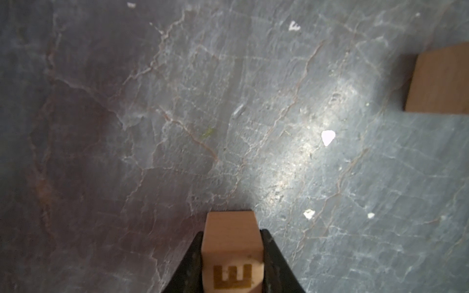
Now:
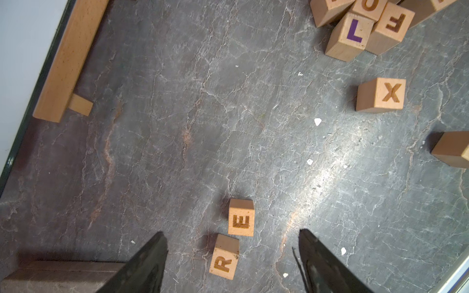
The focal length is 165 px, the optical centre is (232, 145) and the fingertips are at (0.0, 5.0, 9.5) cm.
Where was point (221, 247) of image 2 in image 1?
out of view
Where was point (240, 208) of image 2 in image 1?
out of view
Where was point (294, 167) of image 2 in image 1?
[279, 226]
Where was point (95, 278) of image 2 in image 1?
out of view
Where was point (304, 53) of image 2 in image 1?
out of view
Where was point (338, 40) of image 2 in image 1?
out of view
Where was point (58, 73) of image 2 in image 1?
out of view
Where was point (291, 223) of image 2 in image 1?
out of view
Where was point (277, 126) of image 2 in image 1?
[244, 153]
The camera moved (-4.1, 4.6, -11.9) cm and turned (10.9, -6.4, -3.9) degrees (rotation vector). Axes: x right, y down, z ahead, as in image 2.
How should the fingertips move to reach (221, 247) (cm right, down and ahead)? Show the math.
In image 1: out of view, so can't triangulate
Estimated depth ≈ 19.6 cm
Right of the camera ≈ -1.4 cm
Down from the camera ≈ 11.4 cm
Offset = (right, down, depth) - fingertips = (-1.4, 11.4, 19.6) - (0.0, 5.0, 9.5) = (-1.4, 6.4, 10.1) cm
Would the fingertips close on that exact spot? no
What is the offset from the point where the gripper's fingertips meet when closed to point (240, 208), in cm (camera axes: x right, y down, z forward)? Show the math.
In image 1: out of view, so can't triangulate
Estimated depth ≈ 19.2 cm
Right of the camera ≈ 1.0 cm
Down from the camera ≈ 6.9 cm
Offset = (right, down, depth) - fingertips = (1.0, 6.9, 19.2) - (0.0, 5.0, 9.5) = (1.0, 1.9, 9.7) cm
Would the fingertips close on that exact spot? no
